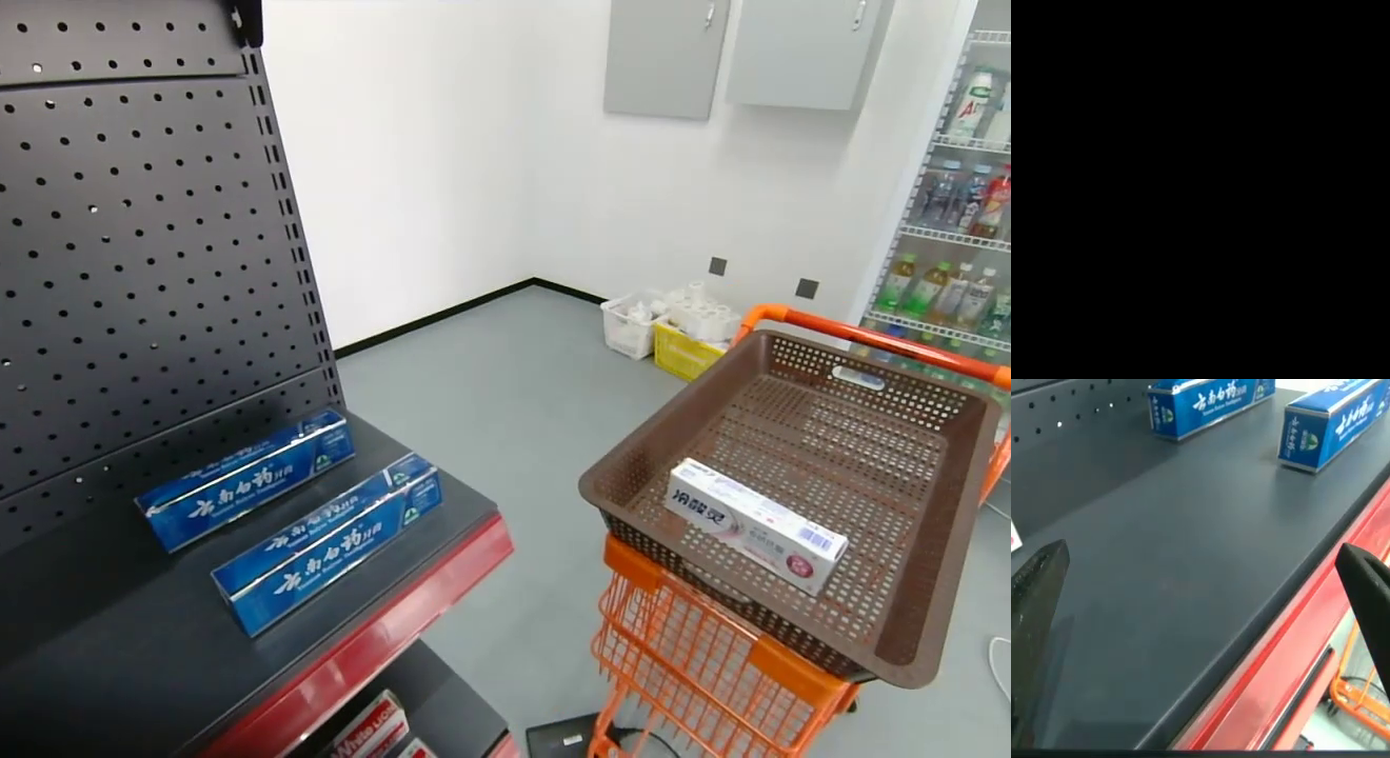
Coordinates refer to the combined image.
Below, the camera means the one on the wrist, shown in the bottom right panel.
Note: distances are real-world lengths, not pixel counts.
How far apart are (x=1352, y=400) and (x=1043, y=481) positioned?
25.6 cm

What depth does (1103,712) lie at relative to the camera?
0.433 feet

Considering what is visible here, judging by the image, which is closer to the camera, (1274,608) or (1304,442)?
(1274,608)

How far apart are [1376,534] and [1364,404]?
128 millimetres

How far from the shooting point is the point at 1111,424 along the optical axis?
357 mm

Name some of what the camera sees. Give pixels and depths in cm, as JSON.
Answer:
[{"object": "blue boxes", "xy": [1207, 404], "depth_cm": 34.2}]

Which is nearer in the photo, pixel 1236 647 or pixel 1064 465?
pixel 1236 647

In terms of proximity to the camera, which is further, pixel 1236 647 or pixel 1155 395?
pixel 1155 395

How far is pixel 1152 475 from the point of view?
272 mm

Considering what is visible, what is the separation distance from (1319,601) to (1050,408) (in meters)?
0.30

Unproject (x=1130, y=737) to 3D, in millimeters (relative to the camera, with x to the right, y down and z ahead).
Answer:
(-26, 63, 125)

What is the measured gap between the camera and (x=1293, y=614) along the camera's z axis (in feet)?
0.58

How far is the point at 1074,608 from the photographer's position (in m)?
0.17

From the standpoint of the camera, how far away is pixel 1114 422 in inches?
14.28

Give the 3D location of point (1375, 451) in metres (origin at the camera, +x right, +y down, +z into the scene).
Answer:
(0.149, -0.100, 0.306)

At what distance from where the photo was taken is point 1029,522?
9.01 inches

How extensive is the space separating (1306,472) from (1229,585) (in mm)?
143

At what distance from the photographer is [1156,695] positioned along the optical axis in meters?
0.14
